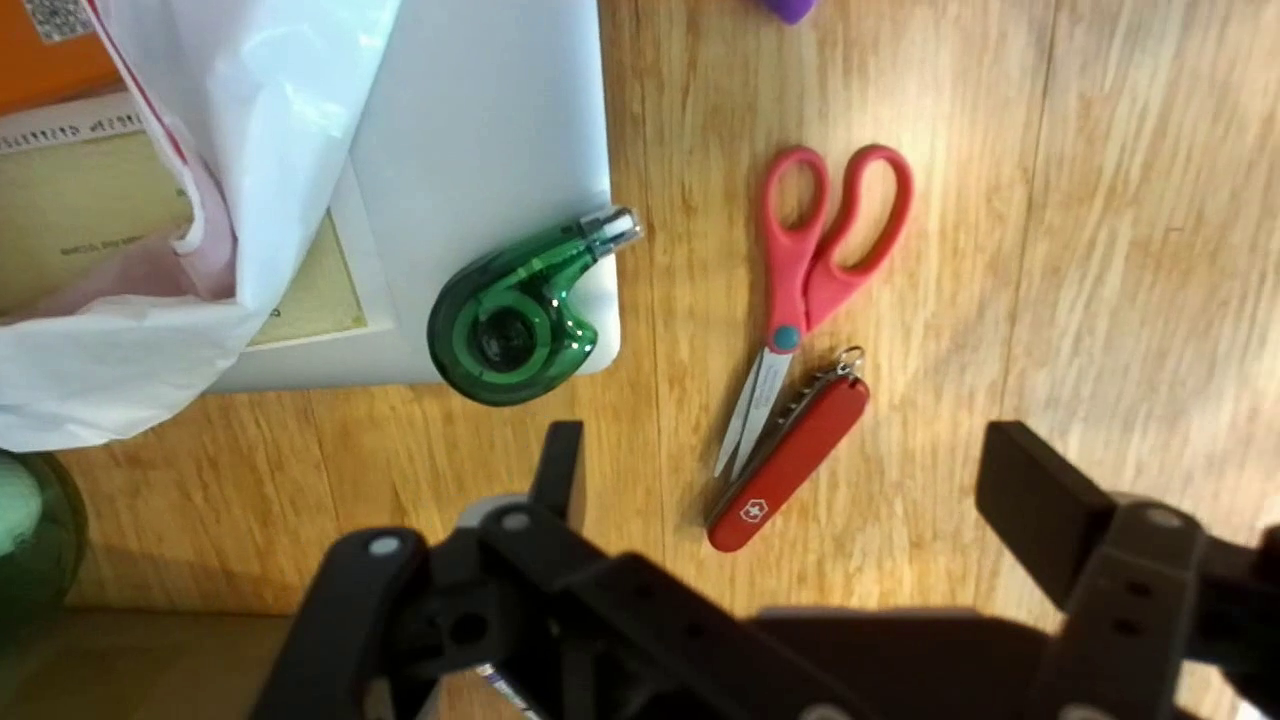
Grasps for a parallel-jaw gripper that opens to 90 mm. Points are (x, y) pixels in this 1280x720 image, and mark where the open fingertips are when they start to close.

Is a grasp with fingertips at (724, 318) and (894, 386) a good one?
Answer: Yes

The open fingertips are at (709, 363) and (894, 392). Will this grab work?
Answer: Yes

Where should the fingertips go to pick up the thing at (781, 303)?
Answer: [[721, 351], [889, 370]]

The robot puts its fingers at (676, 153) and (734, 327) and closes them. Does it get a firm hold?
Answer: No

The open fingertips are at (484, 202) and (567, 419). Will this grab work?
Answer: Yes

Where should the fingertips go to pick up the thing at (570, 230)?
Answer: [[486, 194], [560, 426]]

